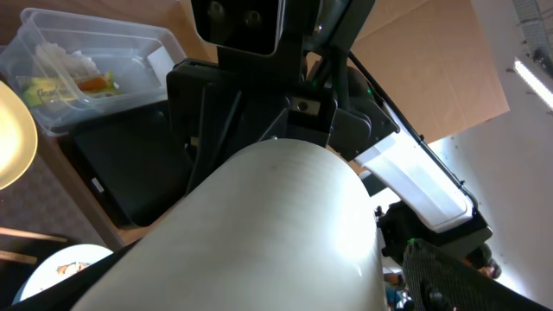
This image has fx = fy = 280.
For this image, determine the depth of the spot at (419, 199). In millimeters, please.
Looks like 318 millimeters.

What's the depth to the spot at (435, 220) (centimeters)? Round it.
The spot at (435, 220) sits about 34 centimeters away.

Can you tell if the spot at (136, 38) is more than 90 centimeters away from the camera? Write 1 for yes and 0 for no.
0

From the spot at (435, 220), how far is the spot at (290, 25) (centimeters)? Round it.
I get 31 centimeters.

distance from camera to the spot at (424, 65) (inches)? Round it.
34 inches or so.

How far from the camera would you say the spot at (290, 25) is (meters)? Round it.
0.13 meters from the camera.

